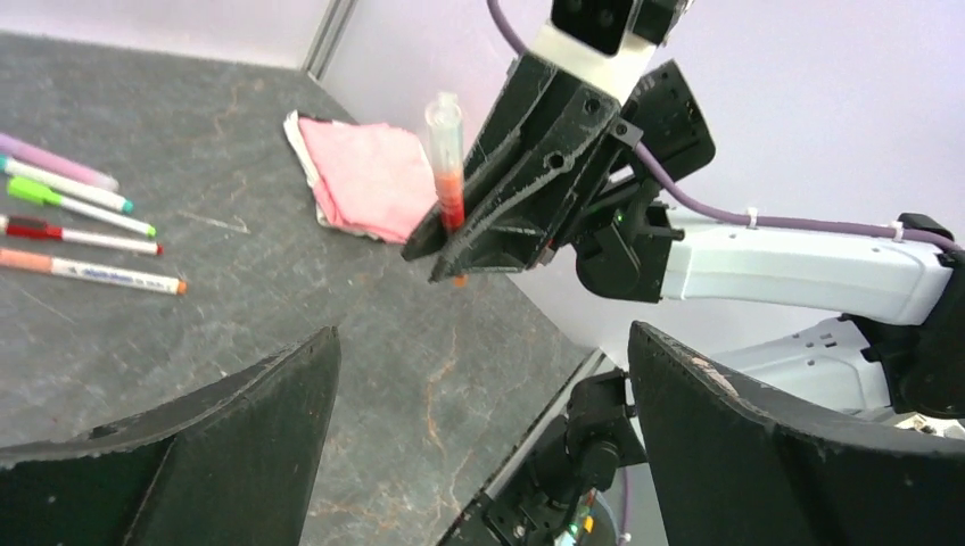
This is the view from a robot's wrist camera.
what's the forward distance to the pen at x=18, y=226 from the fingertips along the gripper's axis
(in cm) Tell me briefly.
About 19.7 centimeters.
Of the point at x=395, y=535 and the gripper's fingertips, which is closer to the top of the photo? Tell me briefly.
The gripper's fingertips are closer to the top edge than the point at x=395, y=535.
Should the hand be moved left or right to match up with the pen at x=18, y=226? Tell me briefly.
I'd say left.
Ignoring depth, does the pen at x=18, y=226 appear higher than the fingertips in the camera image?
Yes.
